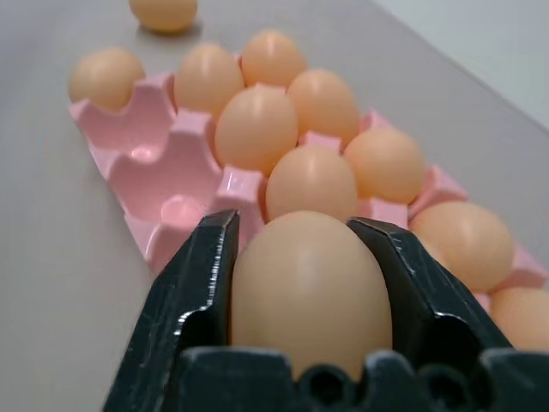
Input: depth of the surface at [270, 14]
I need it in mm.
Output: About 314 mm from the camera.
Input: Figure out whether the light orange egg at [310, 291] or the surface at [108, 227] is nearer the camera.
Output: The light orange egg at [310, 291] sits closer.
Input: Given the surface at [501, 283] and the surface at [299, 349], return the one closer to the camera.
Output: Pretty sure it's the surface at [299, 349].
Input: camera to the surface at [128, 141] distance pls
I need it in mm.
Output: Looks like 185 mm.
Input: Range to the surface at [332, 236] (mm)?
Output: The camera is 77 mm from the surface at [332, 236].
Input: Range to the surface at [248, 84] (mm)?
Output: 197 mm, roughly.
